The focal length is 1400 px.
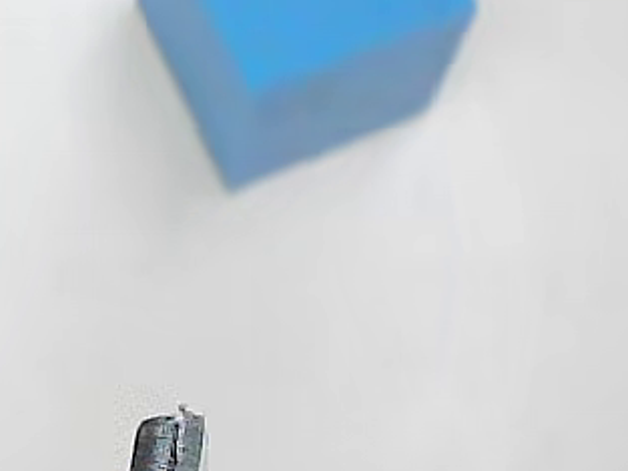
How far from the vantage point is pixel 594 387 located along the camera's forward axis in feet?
0.872

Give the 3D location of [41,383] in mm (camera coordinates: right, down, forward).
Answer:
(-51, 28, 253)

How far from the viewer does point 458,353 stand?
0.265 meters

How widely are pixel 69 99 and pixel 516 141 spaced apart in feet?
0.298

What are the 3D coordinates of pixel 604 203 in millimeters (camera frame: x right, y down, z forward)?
(59, -7, 279)

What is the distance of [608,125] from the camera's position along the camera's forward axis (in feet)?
0.935

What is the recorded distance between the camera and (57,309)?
258 millimetres

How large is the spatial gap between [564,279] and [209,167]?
73mm

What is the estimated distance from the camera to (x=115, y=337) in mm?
258

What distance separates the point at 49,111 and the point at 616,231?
11.7 cm

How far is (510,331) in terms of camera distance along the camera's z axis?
267 millimetres

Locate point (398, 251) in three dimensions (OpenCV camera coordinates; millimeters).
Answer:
(16, 3, 270)

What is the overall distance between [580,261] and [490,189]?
0.076ft

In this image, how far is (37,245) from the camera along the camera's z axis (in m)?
0.262

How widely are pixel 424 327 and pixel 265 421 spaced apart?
1.41 inches

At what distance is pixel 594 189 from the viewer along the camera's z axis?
0.917ft

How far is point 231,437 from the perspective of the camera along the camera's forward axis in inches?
10.02
